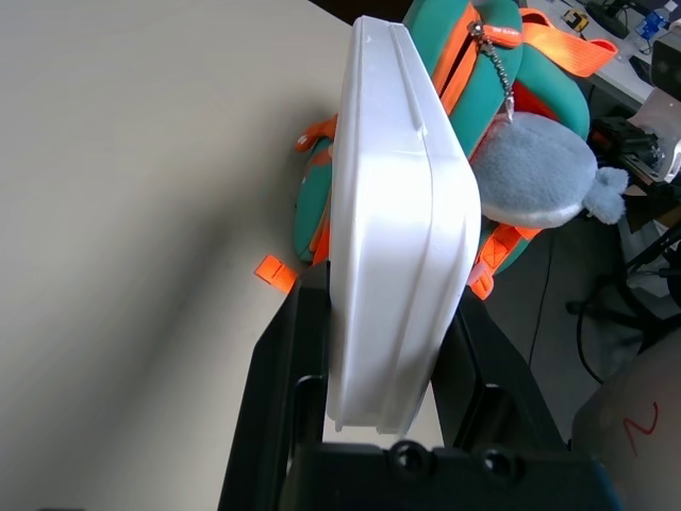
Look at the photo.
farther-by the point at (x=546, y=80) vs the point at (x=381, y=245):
18 centimetres
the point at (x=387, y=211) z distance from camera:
8 centimetres
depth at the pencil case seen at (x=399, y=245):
8 centimetres
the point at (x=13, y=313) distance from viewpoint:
30 centimetres
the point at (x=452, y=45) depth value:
24 centimetres
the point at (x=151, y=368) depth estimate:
32 centimetres
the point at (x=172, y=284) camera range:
36 centimetres
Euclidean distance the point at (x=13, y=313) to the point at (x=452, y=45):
35 centimetres
